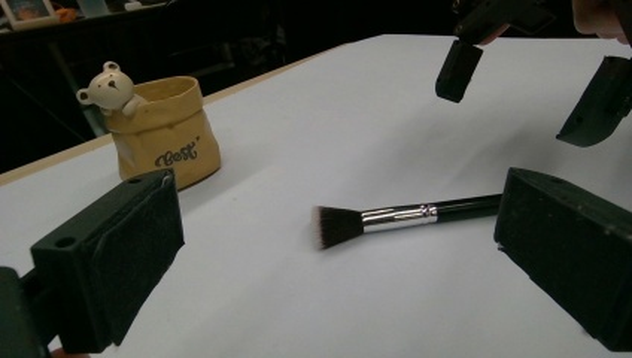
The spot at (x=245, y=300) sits 7 inches from the camera.
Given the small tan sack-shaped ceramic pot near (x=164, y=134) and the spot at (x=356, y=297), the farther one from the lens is the small tan sack-shaped ceramic pot near (x=164, y=134).
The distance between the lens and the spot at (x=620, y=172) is 9 inches.
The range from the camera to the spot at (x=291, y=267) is 8 inches.
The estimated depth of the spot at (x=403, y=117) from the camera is 14 inches.
